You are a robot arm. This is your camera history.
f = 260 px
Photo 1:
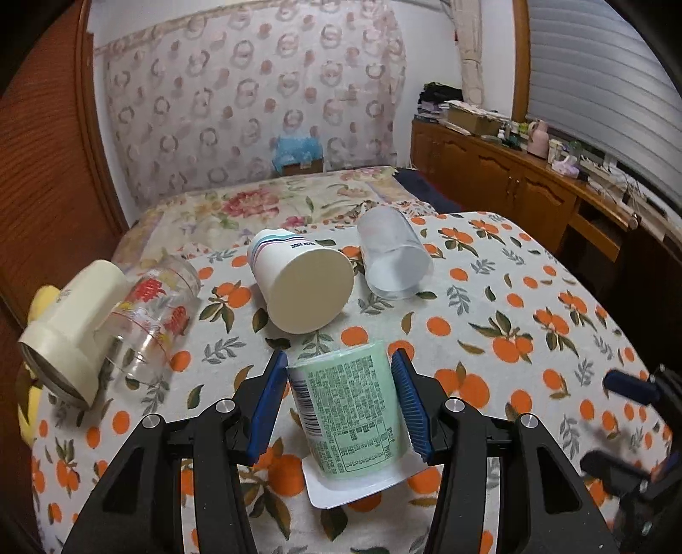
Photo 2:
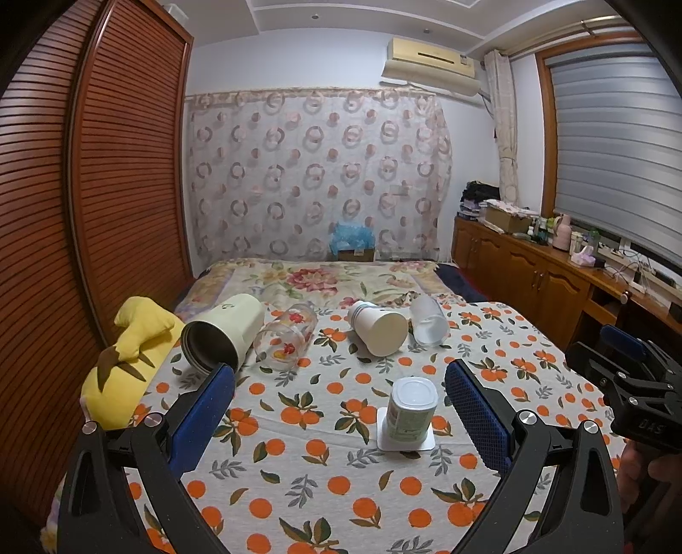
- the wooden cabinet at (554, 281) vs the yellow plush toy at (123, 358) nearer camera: the yellow plush toy
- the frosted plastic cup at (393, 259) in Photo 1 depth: 221 mm
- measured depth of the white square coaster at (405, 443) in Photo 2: 237 mm
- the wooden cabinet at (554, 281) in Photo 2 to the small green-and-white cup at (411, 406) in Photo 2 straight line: 1477 mm
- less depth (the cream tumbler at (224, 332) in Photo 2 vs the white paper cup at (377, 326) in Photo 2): the cream tumbler
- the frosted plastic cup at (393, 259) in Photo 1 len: 92 mm
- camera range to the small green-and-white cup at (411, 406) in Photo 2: 216 mm
